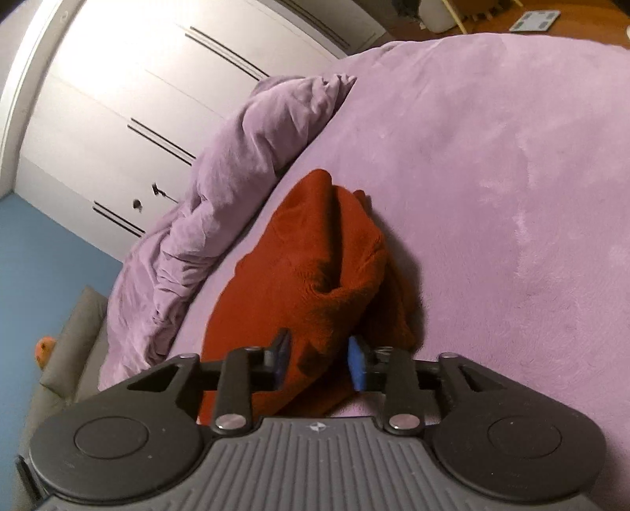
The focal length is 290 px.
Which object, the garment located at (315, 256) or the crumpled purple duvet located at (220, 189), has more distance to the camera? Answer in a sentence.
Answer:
The crumpled purple duvet lies farther out.
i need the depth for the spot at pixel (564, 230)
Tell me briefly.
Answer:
Roughly 0.097 metres.
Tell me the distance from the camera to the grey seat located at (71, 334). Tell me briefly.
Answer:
1.320 metres.
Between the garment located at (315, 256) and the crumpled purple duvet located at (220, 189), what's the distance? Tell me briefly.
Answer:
Around 0.428 metres.
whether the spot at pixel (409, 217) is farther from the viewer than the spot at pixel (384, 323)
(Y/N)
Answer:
Y
